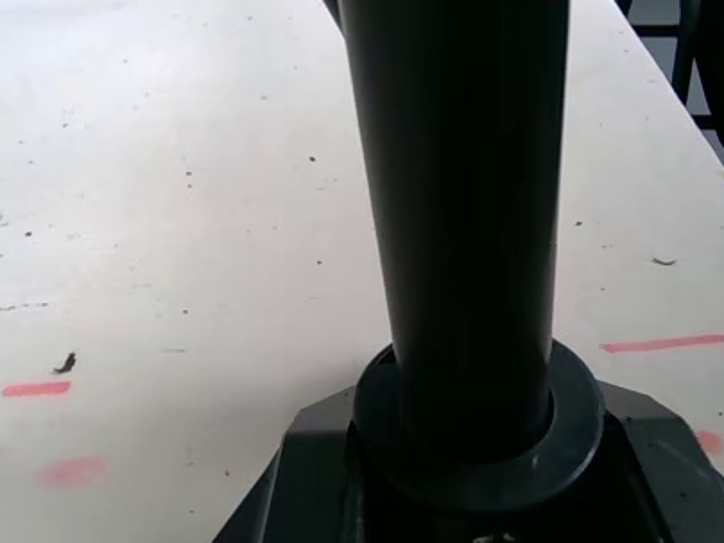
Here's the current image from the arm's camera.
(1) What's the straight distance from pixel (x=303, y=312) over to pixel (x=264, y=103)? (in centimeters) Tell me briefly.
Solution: The real-world distance between pixel (x=303, y=312) and pixel (x=264, y=103) is approximately 8.0 cm.
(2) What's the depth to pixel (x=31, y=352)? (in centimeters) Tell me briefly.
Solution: From the lens, pixel (x=31, y=352) is about 12.4 cm away.
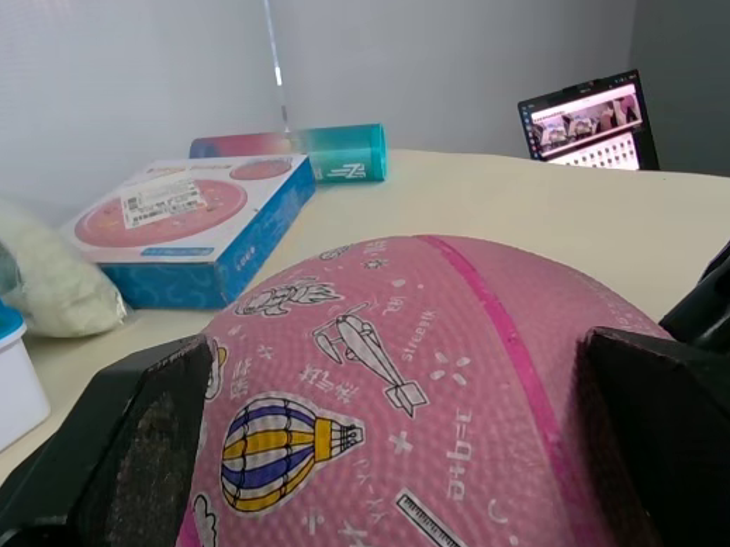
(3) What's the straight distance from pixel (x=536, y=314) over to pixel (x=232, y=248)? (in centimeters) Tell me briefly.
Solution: The real-world distance between pixel (x=536, y=314) and pixel (x=232, y=248) is approximately 35.6 cm.
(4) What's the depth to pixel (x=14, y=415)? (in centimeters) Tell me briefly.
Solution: From the lens, pixel (x=14, y=415) is about 31.3 cm away.
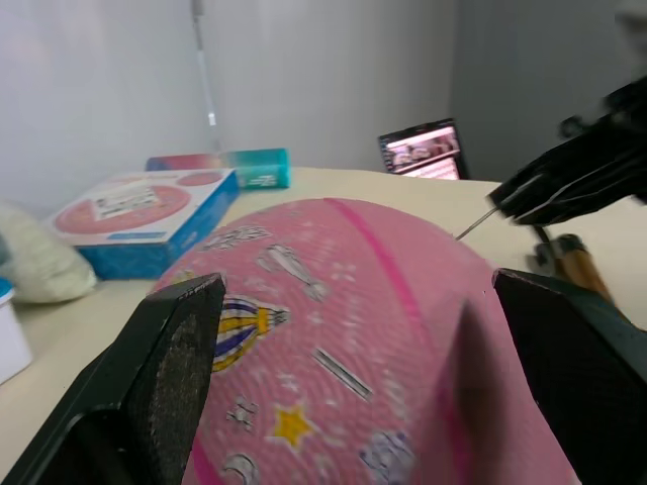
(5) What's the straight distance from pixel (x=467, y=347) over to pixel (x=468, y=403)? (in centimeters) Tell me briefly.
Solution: The real-world distance between pixel (x=467, y=347) and pixel (x=468, y=403) is approximately 1.3 cm.
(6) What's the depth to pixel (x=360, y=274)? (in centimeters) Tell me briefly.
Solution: From the lens, pixel (x=360, y=274) is about 10.2 cm away.
